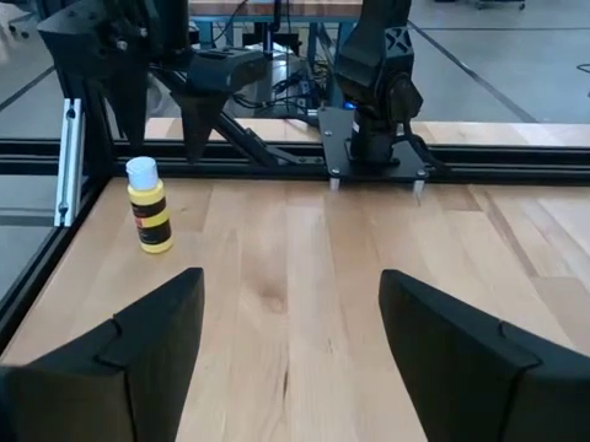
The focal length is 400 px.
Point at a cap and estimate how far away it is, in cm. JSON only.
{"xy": [140, 168], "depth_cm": 36.5}
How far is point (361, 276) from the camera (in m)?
0.39
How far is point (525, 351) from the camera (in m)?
0.06
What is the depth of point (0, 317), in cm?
35.3
